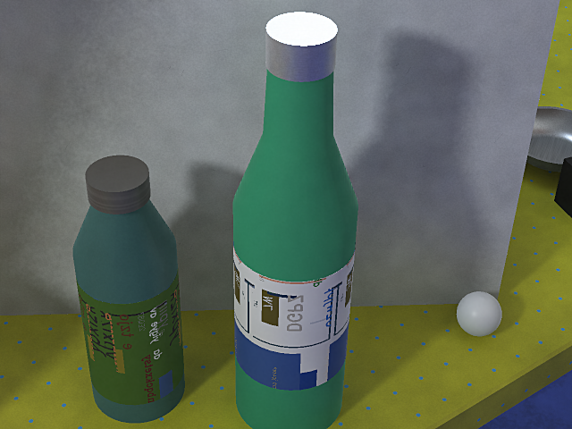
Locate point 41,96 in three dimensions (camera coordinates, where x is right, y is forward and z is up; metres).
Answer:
(-0.126, 0.515, 0.061)

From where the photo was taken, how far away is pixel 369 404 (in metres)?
0.559

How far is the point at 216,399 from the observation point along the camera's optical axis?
22.00 inches

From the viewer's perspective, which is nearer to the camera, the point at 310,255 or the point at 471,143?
the point at 310,255

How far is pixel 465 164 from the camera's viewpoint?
55.8 centimetres

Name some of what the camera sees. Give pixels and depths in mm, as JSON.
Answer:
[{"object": "ball", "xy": [479, 314], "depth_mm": 585}]

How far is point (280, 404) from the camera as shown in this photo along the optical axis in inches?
20.49

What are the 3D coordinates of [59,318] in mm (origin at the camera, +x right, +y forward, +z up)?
(-138, 607, -63)

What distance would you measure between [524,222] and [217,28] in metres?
0.295

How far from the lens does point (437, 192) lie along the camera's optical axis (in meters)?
0.569

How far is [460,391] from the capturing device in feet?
1.862

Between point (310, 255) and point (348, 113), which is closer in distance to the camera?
point (310, 255)

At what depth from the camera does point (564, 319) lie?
616 millimetres

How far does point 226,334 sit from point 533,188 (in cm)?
26.4

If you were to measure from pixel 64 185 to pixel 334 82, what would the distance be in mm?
160

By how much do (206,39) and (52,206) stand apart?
0.450 feet

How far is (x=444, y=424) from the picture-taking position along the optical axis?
553 millimetres

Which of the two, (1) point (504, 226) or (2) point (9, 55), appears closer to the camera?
(2) point (9, 55)
